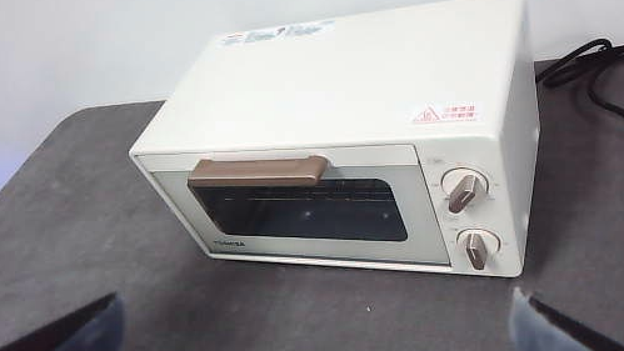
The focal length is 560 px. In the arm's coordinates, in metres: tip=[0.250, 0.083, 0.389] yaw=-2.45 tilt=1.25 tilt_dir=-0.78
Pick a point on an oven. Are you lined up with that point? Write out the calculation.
Oven: at (354, 115)
Where the gripper would land if it went straight down: below the picture
Gap right in the picture ≈ -0.017 m
Gap up in the picture ≈ 0.323 m
Picture right, in the arm's axes = (cos(yaw), sin(yaw)) = (cos(-2.45), sin(-2.45)) = (-0.770, -0.638)
Picture up, in the arm's axes = (-sin(yaw), cos(yaw)) = (0.638, -0.770)
Move = gap right × picture right + gap up × picture up = -0.017 × (-0.770, -0.638) + 0.323 × (0.638, -0.770) = (0.219, -0.238) m
Goal = tip + move = (0.250, 0.083) + (0.219, -0.238) = (0.469, -0.155) m
Distance to move = √(0.219² + (-0.238)²) = 0.323 m
Lined up (within 0.02 m)? 0.323 ≥ 0.02, so no
